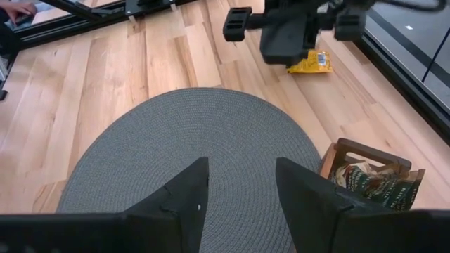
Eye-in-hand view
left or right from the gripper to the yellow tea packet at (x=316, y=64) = right
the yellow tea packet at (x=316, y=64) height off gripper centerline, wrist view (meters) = up 0.02
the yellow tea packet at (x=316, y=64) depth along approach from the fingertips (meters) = 0.30
